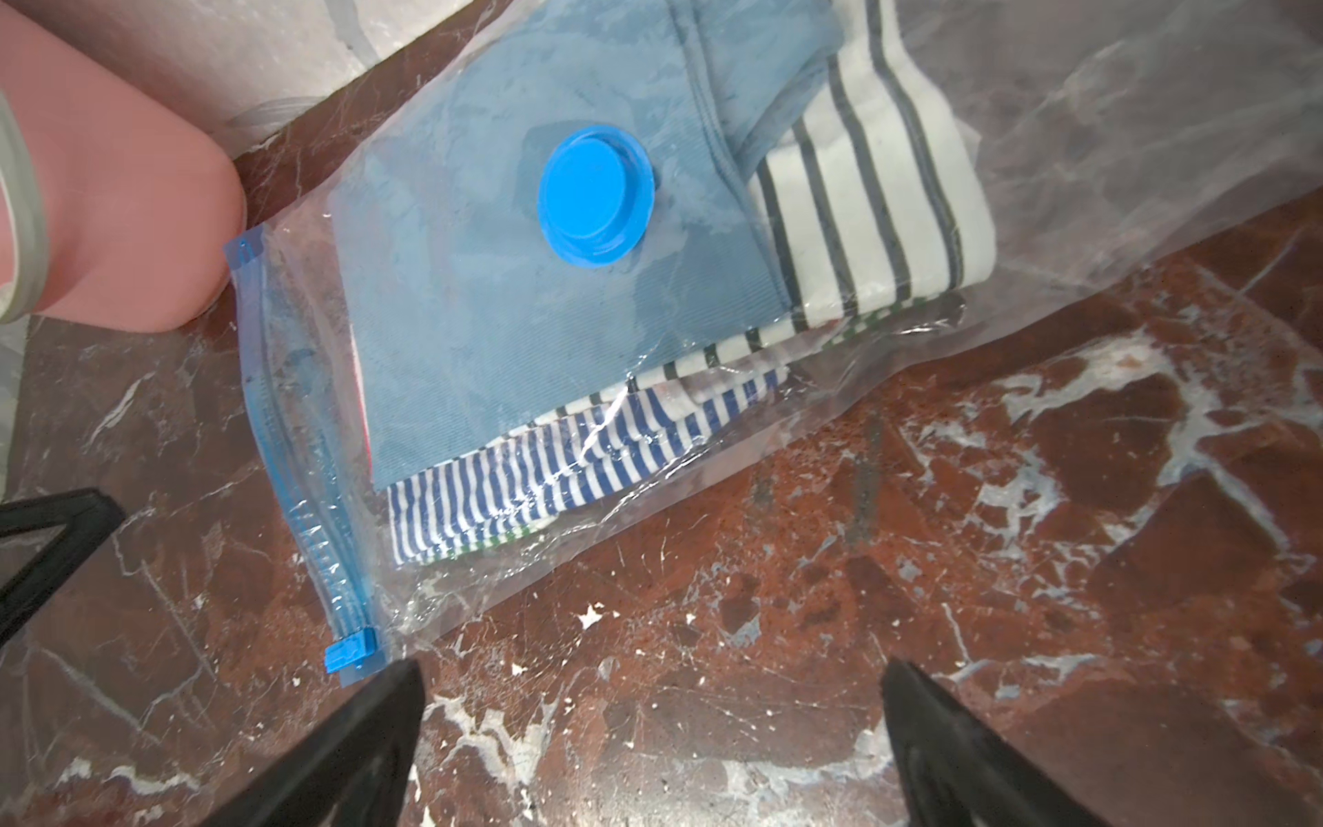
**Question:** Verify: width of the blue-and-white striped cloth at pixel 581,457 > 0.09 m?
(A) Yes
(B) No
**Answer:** B

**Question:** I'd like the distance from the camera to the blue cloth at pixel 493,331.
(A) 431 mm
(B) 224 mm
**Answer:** B

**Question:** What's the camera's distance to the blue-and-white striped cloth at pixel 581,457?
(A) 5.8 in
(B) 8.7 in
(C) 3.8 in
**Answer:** B

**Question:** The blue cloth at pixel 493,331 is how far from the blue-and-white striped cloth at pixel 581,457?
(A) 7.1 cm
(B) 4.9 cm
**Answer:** A

